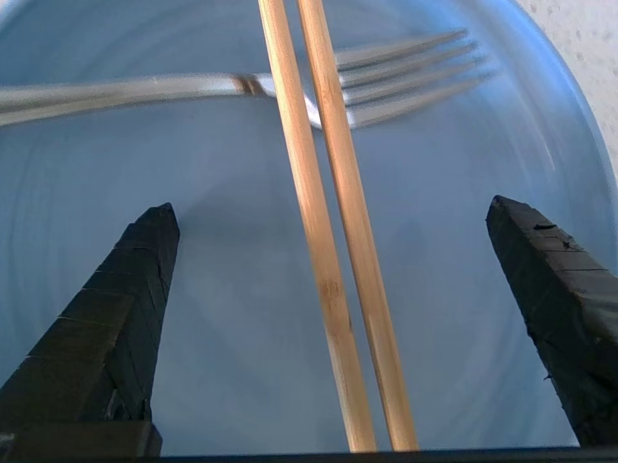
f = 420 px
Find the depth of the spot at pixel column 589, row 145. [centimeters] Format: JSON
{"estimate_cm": 14.5}

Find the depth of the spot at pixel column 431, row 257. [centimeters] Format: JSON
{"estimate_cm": 14.5}

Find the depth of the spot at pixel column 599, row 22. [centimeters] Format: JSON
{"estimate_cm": 16.9}

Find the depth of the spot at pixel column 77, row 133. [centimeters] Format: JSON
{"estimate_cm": 11.7}

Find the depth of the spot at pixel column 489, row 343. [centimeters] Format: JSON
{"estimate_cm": 14.5}

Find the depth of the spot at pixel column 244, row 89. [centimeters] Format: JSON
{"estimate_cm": 13.1}

